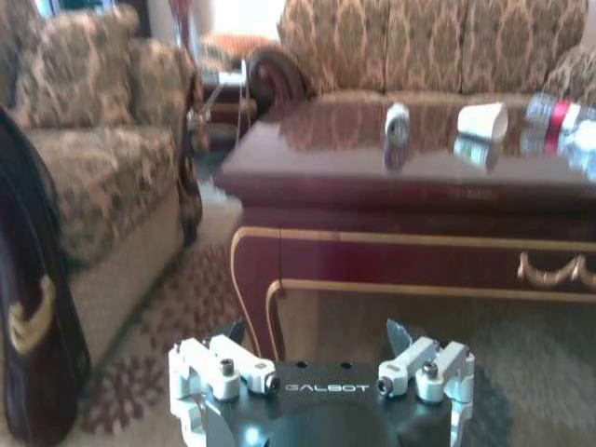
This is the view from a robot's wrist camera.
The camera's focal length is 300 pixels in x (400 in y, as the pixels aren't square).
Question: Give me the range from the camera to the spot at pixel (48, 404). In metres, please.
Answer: Its depth is about 0.712 m.

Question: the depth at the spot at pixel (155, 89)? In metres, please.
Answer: Depth: 1.220 m.

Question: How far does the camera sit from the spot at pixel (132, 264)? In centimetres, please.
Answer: I'd say 102.2 cm.

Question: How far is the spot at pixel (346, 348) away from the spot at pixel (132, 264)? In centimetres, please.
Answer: They're about 75.3 cm apart.

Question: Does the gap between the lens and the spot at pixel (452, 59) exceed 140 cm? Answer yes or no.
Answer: yes

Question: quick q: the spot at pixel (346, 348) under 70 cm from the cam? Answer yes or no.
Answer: no

